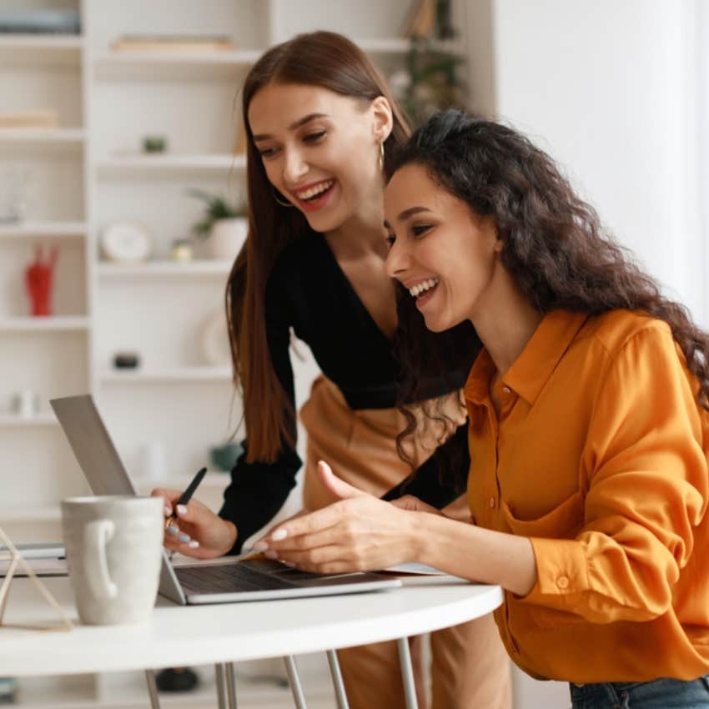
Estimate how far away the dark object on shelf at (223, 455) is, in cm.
400.8
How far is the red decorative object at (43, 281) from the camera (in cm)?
409.4
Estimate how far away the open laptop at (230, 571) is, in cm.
110.0
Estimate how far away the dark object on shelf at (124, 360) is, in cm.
408.6
